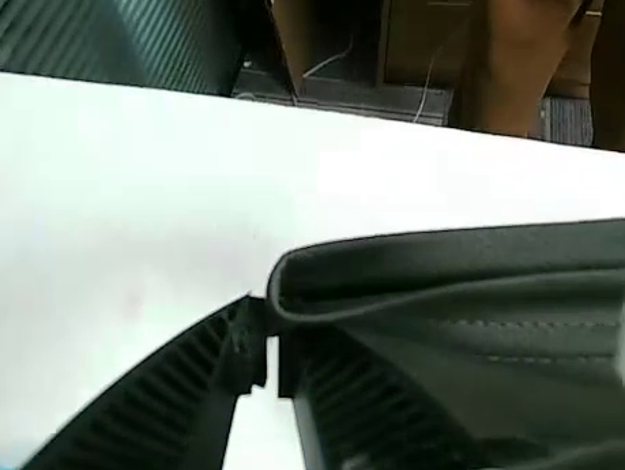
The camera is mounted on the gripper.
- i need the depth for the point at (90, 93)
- around 43.6 cm
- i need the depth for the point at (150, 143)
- around 41.0 cm
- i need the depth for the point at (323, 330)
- around 12.3 cm
